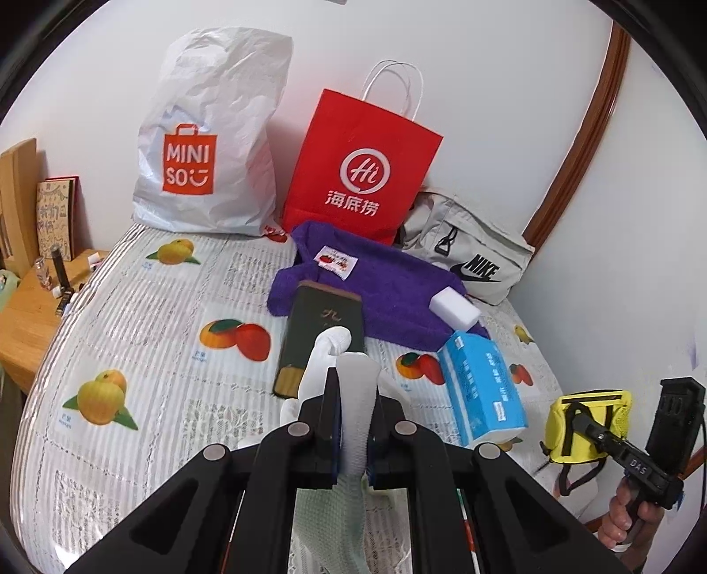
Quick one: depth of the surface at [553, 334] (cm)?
63 cm

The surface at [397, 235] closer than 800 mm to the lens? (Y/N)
Y

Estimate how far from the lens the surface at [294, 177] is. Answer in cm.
42 cm

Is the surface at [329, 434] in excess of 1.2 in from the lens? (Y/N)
Y

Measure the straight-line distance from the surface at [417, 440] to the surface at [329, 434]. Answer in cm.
3 cm

